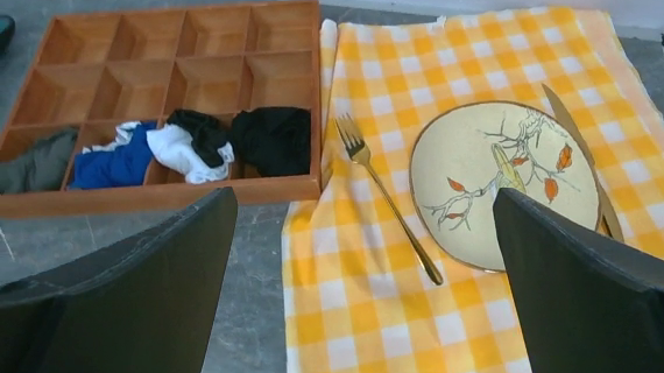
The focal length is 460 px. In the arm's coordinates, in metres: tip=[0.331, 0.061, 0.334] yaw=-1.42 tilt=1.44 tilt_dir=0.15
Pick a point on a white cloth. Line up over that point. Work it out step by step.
White cloth: pixel (169, 142)
Going straight down, the gripper lands at: (377, 344)
Error right in the image: about -0.212 m
Error up in the image: about 0.188 m
Image right, in the arm's axes = (cos(yaw), sin(yaw)) = (cos(-1.42), sin(-1.42)) = (0.150, -0.989)
Image up, in the arm's axes = (-sin(yaw), cos(yaw)) = (0.989, 0.150)
Move = error right * image right + error up * image up = -0.212 * (0.150, -0.989) + 0.188 * (0.989, 0.150) = (0.154, 0.238) m
New position = tip + move = (0.331, 0.061) + (0.154, 0.238) = (0.485, 0.299) m
Length of the move = sqrt(0.154^2 + 0.238^2) = 0.283 m
Lined up to begin with (within 0.02 m)? 0.283 >= 0.02, so no
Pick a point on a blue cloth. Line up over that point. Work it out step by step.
Blue cloth: pixel (120, 167)
Going straight down, the gripper lands at: (377, 344)
Error right in the image: about -0.259 m
Error up in the image: about 0.163 m
Image right, in the arm's axes = (cos(yaw), sin(yaw)) = (cos(-1.42), sin(-1.42)) = (0.150, -0.989)
Image up, in the arm's axes = (-sin(yaw), cos(yaw)) = (0.989, 0.150)
Move = error right * image right + error up * image up = -0.259 * (0.150, -0.989) + 0.163 * (0.989, 0.150) = (0.122, 0.281) m
New position = tip + move = (0.331, 0.061) + (0.122, 0.281) = (0.453, 0.342) m
Length of the move = sqrt(0.122^2 + 0.281^2) = 0.306 m
Lined up to begin with (within 0.02 m)? 0.306 >= 0.02, so no
